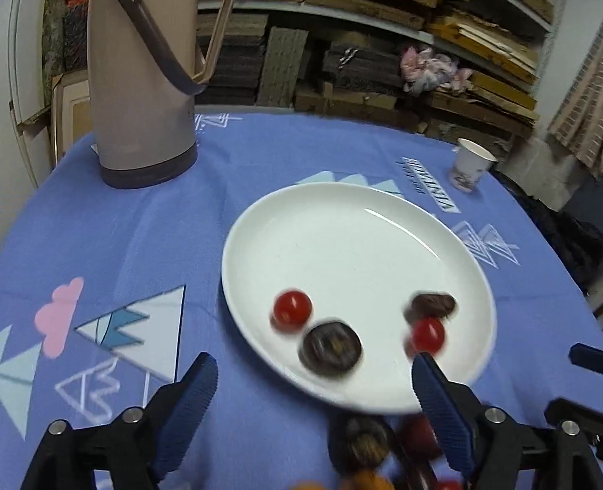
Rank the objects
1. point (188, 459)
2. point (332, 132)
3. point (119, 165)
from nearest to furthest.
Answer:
point (188, 459) → point (119, 165) → point (332, 132)

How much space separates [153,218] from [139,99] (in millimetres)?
149

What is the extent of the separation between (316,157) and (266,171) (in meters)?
0.10

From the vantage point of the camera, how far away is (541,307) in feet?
0.96

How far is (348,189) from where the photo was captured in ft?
1.11

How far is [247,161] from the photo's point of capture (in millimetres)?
427

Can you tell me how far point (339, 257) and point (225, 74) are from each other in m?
1.21

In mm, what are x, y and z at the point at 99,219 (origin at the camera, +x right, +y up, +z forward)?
(-248, 38, 298)

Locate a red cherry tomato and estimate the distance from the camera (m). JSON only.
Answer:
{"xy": [293, 308], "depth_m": 0.208}

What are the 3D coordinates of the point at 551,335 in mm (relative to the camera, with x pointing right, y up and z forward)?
(321, -106, 260)

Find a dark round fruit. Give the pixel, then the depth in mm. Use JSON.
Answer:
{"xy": [332, 347], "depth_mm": 191}

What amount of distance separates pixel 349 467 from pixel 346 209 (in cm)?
26.7

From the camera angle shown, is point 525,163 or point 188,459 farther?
point 525,163

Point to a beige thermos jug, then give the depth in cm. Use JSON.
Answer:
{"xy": [145, 73], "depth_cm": 26.1}

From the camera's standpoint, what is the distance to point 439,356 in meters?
0.22

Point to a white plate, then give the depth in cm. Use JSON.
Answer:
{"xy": [352, 220], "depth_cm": 33.4}

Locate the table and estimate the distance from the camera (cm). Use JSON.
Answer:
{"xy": [76, 220], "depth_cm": 29.0}

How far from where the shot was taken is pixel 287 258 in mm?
281

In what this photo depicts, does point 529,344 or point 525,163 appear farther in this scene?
point 525,163

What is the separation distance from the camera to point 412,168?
1.642 ft

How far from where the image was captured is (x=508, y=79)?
1103 millimetres

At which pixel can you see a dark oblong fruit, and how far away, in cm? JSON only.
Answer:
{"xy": [433, 305], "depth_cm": 22.9}

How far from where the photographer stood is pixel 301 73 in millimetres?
1550
